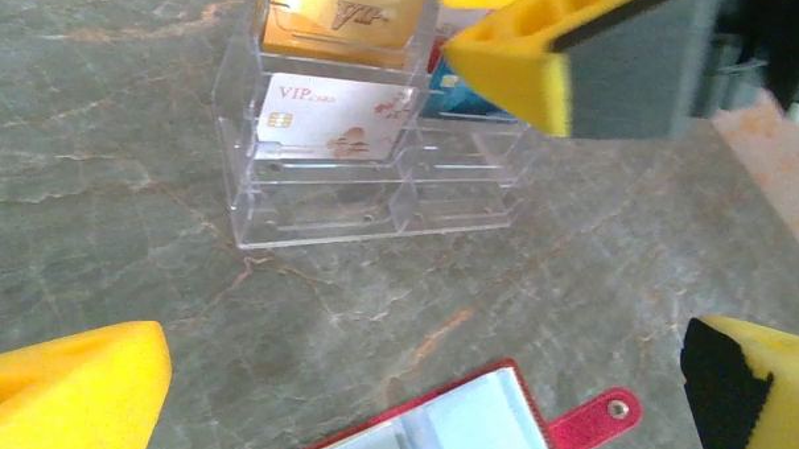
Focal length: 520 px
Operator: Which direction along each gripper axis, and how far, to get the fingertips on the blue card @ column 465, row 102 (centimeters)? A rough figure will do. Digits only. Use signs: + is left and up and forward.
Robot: [-3, -4, 25]
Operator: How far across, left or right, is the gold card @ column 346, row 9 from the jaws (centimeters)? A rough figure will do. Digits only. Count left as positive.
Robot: 4
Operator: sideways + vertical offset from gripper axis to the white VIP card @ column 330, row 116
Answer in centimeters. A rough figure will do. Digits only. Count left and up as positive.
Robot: [5, -3]
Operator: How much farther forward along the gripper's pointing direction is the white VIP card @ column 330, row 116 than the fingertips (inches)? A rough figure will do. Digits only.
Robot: 7
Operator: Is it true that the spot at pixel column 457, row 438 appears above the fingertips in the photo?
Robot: no
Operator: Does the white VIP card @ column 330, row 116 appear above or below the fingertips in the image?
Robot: above
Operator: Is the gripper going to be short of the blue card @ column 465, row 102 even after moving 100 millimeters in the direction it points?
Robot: yes
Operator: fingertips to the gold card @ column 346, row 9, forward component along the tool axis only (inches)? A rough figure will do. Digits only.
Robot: 8
